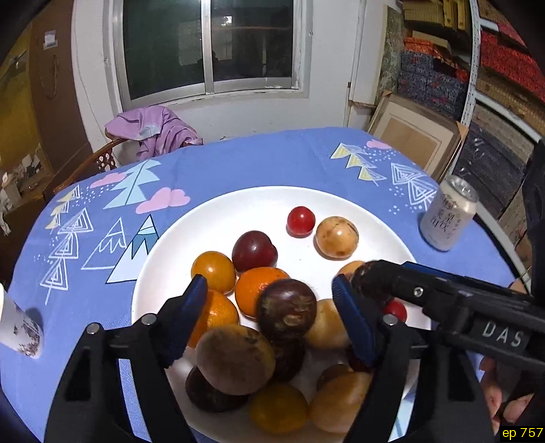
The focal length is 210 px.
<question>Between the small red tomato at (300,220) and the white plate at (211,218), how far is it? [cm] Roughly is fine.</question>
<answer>9 centimetres</answer>
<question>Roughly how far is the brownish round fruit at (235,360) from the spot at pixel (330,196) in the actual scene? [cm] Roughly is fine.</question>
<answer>20 centimetres</answer>
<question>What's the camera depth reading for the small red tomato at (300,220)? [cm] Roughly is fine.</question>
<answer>21 centimetres</answer>
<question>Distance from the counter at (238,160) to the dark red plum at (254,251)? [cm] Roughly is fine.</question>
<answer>23 centimetres</answer>
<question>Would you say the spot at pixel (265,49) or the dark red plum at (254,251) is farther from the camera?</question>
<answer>The spot at pixel (265,49)</answer>
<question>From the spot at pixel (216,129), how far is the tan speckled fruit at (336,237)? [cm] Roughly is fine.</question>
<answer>114 centimetres</answer>
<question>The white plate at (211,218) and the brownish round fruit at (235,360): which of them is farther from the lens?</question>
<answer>The white plate</answer>
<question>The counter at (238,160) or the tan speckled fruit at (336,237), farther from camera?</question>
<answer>The counter</answer>
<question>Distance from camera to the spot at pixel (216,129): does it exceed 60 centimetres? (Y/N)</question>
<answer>Y</answer>
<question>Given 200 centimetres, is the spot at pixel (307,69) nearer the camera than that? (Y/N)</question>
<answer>Y</answer>
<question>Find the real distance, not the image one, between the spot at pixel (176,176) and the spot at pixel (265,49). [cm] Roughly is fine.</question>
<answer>115 centimetres</answer>
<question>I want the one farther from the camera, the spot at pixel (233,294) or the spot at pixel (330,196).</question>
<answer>The spot at pixel (330,196)</answer>
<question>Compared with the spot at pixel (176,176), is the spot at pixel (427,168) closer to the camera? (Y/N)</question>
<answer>N</answer>
